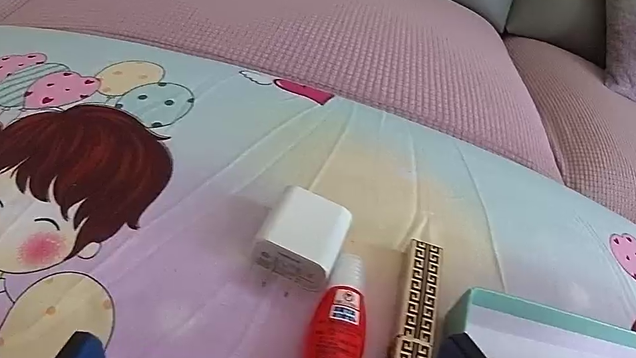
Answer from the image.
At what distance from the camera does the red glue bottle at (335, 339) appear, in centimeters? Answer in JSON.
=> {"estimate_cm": 18.1}
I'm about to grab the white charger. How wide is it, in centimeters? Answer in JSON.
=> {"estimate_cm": 4.1}
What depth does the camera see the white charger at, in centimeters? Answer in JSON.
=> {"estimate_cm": 20.6}
